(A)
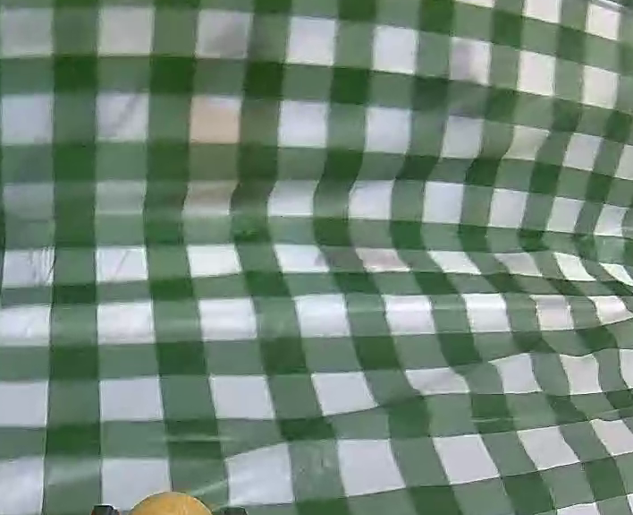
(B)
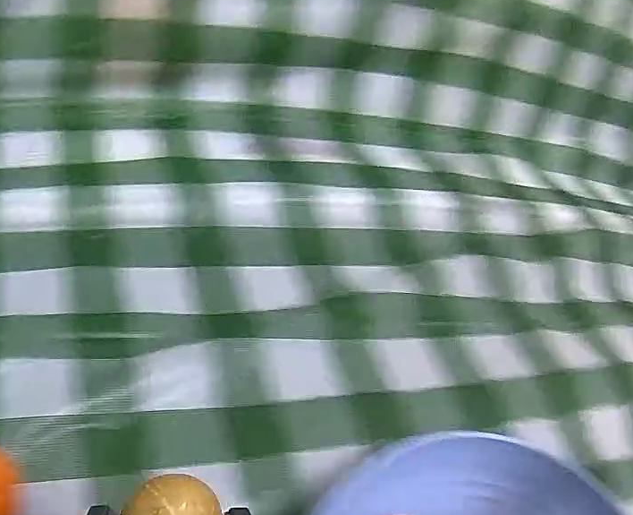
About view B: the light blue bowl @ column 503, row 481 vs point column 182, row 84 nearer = light blue bowl @ column 503, row 481
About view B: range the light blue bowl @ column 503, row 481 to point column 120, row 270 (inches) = 8.4
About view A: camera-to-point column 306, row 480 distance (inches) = 12.8
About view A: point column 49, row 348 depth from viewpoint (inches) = 14.0
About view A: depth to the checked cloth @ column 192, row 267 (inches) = 17.3
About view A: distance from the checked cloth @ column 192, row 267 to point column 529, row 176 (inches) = 11.3
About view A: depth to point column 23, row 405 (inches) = 12.7
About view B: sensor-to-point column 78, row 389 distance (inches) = 10.3
